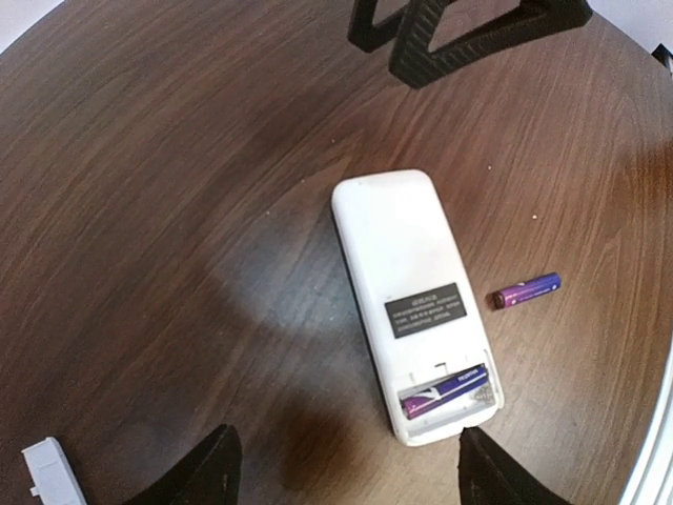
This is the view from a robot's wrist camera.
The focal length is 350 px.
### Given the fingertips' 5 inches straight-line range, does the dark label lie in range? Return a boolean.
True

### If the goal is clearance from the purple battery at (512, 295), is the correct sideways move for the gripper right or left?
Left.

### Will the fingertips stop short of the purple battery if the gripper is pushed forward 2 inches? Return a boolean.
True

